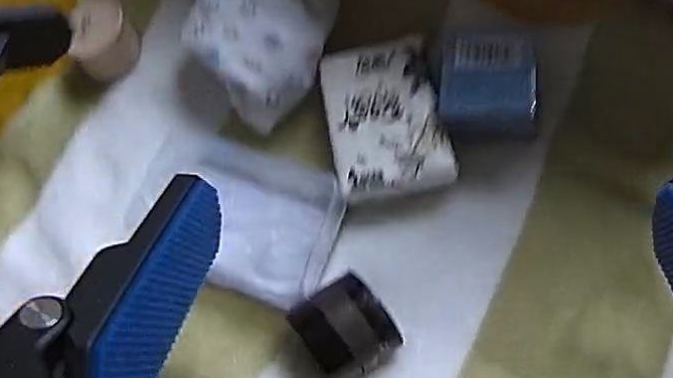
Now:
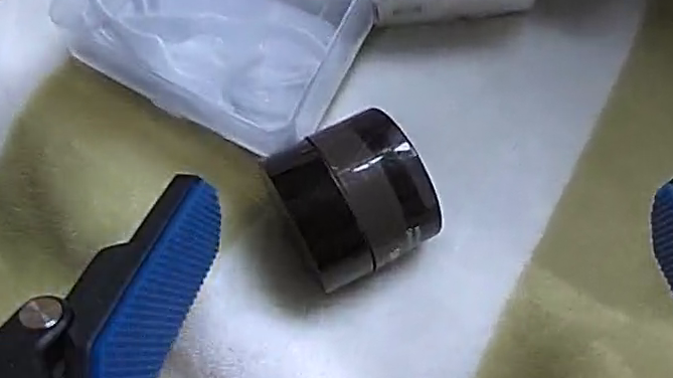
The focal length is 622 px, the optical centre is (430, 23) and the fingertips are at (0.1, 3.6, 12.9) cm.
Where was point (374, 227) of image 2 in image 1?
[358, 346]
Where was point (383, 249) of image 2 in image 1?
[366, 359]
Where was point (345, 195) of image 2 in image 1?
[336, 329]
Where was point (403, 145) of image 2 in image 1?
[369, 297]
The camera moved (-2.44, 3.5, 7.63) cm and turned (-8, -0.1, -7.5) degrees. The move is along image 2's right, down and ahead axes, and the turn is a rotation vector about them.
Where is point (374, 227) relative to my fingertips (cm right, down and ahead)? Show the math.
Match in image 1: (358, 346)
Lens distortion: too large to triangulate
Depth by eye ≈ 12.5 cm
Right of the camera ≈ -1.2 cm
Down from the camera ≈ 4.3 cm
Offset = (right, down, depth) - fingertips = (-1.2, 4.3, 12.5) - (0.1, 3.6, 12.9) = (-1.3, 0.7, -0.4) cm
Between the fingers? yes
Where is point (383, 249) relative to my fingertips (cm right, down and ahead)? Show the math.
Match in image 1: (366, 359)
Lens distortion: too large to triangulate
Depth by eye ≈ 12.7 cm
Right of the camera ≈ -1.0 cm
Down from the camera ≈ 4.9 cm
Offset = (right, down, depth) - fingertips = (-1.0, 4.9, 12.7) - (0.1, 3.6, 12.9) = (-1.1, 1.3, -0.2) cm
Between the fingers? maybe
